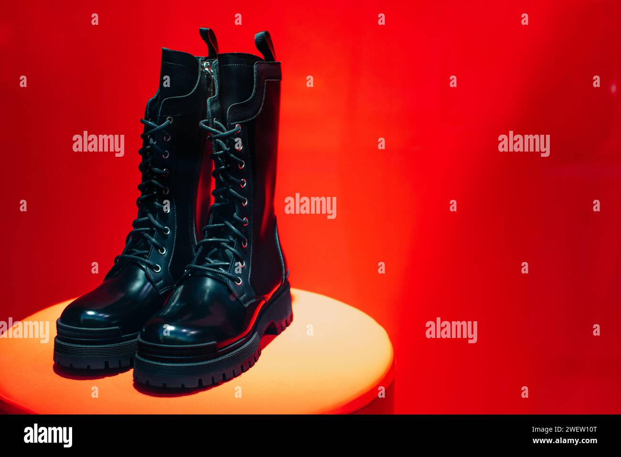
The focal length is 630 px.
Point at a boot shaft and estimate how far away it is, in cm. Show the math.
Location: (257, 157)
Endpoints: (255, 37), (262, 295)
Span in pixels = √((262 − 255)² + (295 − 37)²) = 258 px
Real span ≈ 27.4 cm
Depth = focal length × real span / span in pixels = 630 × 27.4 / 258 = 66.9 cm
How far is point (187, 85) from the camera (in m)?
0.688
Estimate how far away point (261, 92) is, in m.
0.660
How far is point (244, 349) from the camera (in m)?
0.619
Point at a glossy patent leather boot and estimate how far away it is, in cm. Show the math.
Location: (230, 241)
Endpoints: (200, 385), (267, 34)
Span in pixels = √((267 − 200)² + (385 − 34)²) = 357 px
Real span ≈ 37.2 cm
Depth = focal length × real span / span in pixels = 630 × 37.2 / 357 = 65.6 cm
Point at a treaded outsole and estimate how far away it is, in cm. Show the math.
Location: (218, 364)
Endpoints: (141, 384), (292, 320)
Span in pixels = √((292 − 141)² + (384 − 320)²) = 164 px
Real span ≈ 15.3 cm
Depth = focal length × real span / span in pixels = 630 × 15.3 / 164 = 58.8 cm
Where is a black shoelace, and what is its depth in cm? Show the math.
Location: (221, 209)
Endpoints: (219, 274), (225, 127)
Span in pixels = √((225 − 219)² + (274 − 127)²) = 147 px
Real span ≈ 15.5 cm
Depth = focal length × real span / span in pixels = 630 × 15.5 / 147 = 66.4 cm
